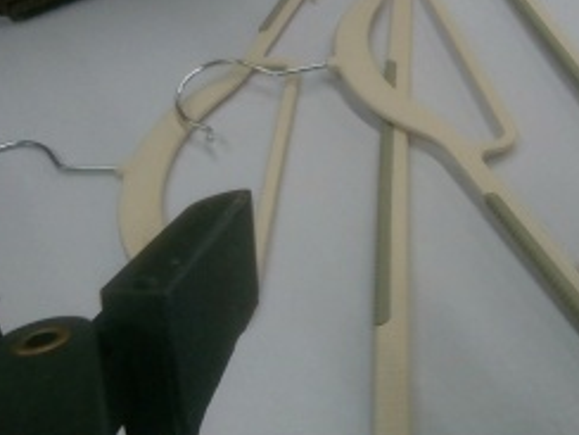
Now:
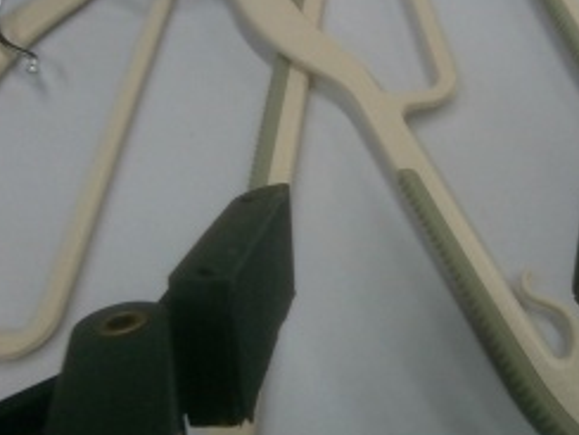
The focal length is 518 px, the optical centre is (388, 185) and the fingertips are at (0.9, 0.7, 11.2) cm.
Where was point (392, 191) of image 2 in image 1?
[482, 212]
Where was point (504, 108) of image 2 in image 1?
[553, 151]
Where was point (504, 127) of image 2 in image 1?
[556, 164]
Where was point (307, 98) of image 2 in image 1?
[409, 151]
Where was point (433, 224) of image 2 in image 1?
[515, 229]
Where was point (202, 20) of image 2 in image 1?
[321, 101]
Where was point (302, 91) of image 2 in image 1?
[405, 146]
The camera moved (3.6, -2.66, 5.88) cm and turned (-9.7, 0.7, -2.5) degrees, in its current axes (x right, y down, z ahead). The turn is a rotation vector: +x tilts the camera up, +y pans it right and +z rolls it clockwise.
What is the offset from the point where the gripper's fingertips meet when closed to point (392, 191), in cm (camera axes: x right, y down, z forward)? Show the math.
Match in image 1: (482, 212)
Lens distortion: small
Without the rotation = (482, 212) rotated by (9.7, -0.7, 2.5) degrees = (477, 128)
Disparity in x = 477 - 392 = 85 px
Pixels from centre = 477 - 388 = 89 px
Depth = (focal length * move right - pixels from centre * move ahead) / disparity = (518 * 3.6 - 89 * 5.88) / 85 = (1864.8 - 523.32) / 85 = 1341.48 / 85 = 15.8 cm
Right of the camera = (x - centre x) * depth / focal length = (392 - 388) * 15.8 / 518 = 0.1 cm
Down from the camera = (y - centre y) * depth / focal length = (191 - 185) * 15.8 / 518 = 0.2 cm
Offset = (right, down, depth) - fingertips = (0.1, 0.2, 15.8) - (0.9, 0.7, 11.2) = (-0.8, -0.5, 4.6) cm
Between the fingers? no
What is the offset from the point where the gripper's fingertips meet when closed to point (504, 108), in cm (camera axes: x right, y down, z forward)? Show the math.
Match in image 1: (553, 151)
Lens distortion: small
Without the rotation = (553, 151) rotated by (9.7, -0.7, 2.5) degrees = (553, 69)
Disparity in x = 553 - 504 = 49 px
Pixels from centre = 553 - 388 = 165 px
Depth = (focal length * move right - pixels from centre * move ahead) / disparity = (518 * 3.6 - 165 * 5.88) / 49 = (1864.8 - 970.2) / 49 = 894.6 / 49 = 18.3 cm
Right of the camera = (x - centre x) * depth / focal length = (504 - 388) * 18.3 / 518 = 4.1 cm
Down from the camera = (y - centre y) * depth / focal length = (108 - 185) * 18.3 / 518 = -2.7 cm
Offset = (right, down, depth) - fingertips = (4.1, -2.7, 18.3) - (0.9, 0.7, 11.2) = (3.2, -3.4, 7.1) cm
Between the fingers? no
